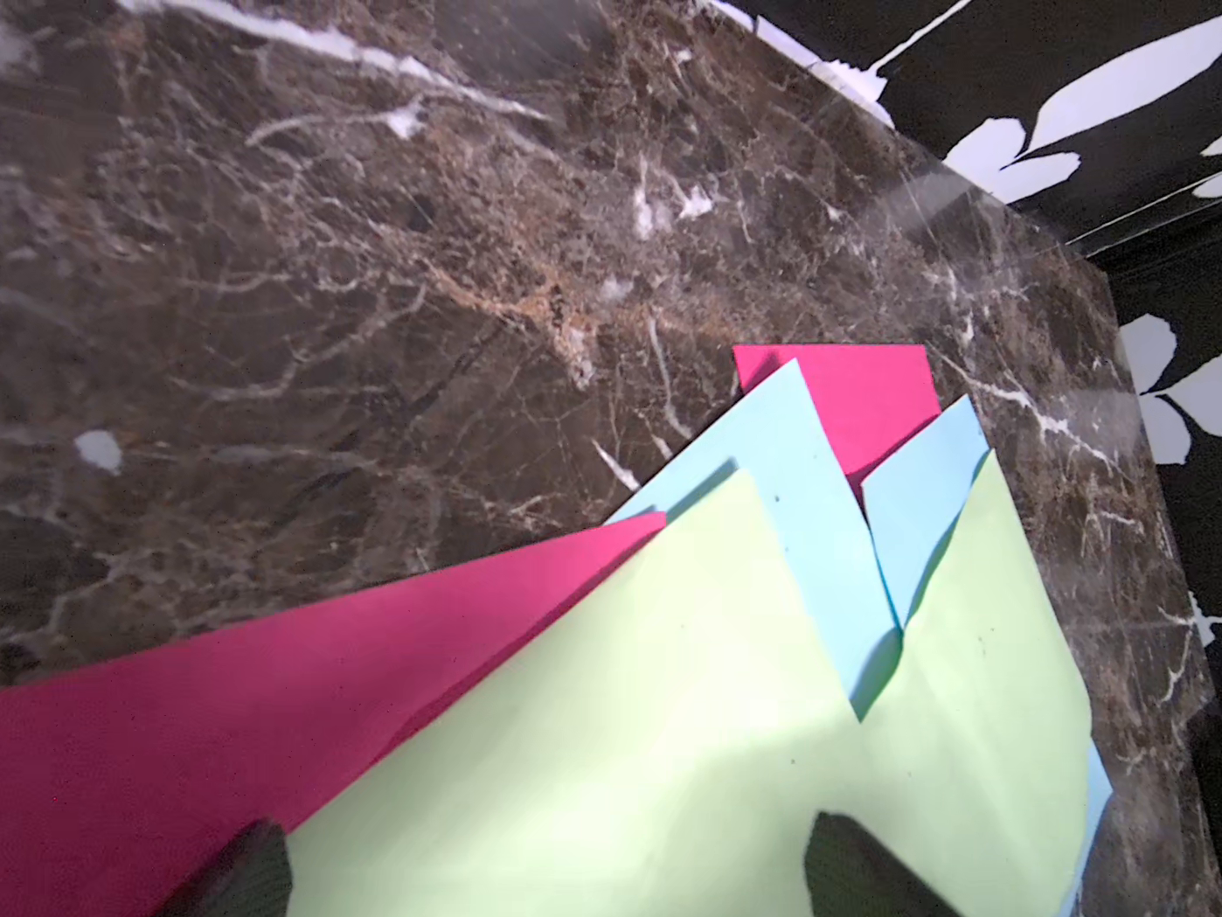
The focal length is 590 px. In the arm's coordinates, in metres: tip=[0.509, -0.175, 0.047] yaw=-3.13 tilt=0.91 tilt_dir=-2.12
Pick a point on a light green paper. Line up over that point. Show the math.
Light green paper: pixel (551, 879)
Going straight down, the gripper lands at: (469, 814)
Offset right in the image ≈ 0.019 m
Offset up in the image ≈ -0.013 m
Image right, in the arm's axes = (cos(yaw), sin(yaw)) = (cos(-3.13), sin(-3.13)) = (-1.000, -0.012)
Image up, in the arm's axes = (-sin(yaw), cos(yaw)) = (0.012, -1.000)
Move = offset right * image right + offset up * image up = 0.019 * (-1.000, -0.012) + (-0.013) * (0.012, -1.000) = (-0.019, 0.013) m
Goal = tip + move = (0.509, -0.175) + (-0.019, 0.013) = (0.490, -0.162) m
Distance to move = sqrt((-0.019)^2 + 0.013^2) = 0.023 m
Lined up already (within 0.02 m)? 0.023 >= 0.02, so no
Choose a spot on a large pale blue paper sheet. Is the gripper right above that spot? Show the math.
Large pale blue paper sheet: pixel (767, 439)
Going straight down, the gripper lands at: (469, 814)
Offset right in the image ≈ 0.106 m
Offset up in the image ≈ 0.096 m
Image right, in the arm's axes = (cos(yaw), sin(yaw)) = (cos(-3.13), sin(-3.13)) = (-1.000, -0.012)
Image up, in the arm's axes = (-sin(yaw), cos(yaw)) = (0.012, -1.000)
Move = offset right * image right + offset up * image up = 0.106 * (-1.000, -0.012) + 0.096 * (0.012, -1.000) = (-0.105, -0.097) m
Goal = tip + move = (0.509, -0.175) + (-0.105, -0.097) = (0.404, -0.272) m
Distance to move = sqrt((-0.105)^2 + (-0.097)^2) = 0.143 m
Lined up (within 0.02 m)? 0.143 >= 0.02, so no
